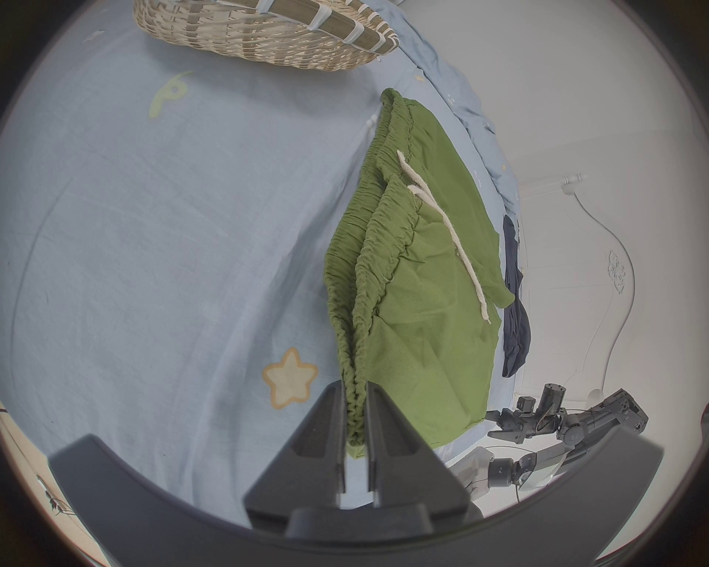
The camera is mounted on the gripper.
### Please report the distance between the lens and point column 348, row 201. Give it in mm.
144

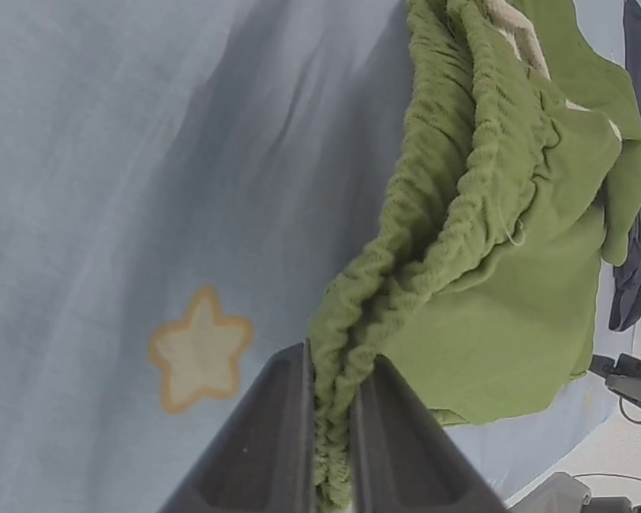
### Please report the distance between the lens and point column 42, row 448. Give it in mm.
96

